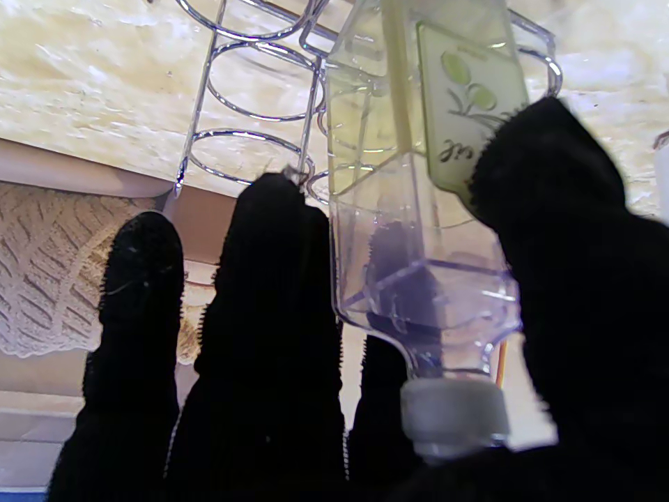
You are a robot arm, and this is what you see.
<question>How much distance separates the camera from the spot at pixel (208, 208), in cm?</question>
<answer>44 cm.</answer>
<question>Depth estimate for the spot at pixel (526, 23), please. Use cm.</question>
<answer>17 cm.</answer>
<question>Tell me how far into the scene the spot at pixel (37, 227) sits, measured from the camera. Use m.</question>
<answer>0.35 m.</answer>
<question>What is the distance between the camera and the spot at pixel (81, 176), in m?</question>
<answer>0.39 m.</answer>
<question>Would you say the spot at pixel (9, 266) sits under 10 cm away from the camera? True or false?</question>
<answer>False.</answer>
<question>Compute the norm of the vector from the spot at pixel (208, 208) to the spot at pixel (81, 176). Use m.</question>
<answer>0.14 m.</answer>
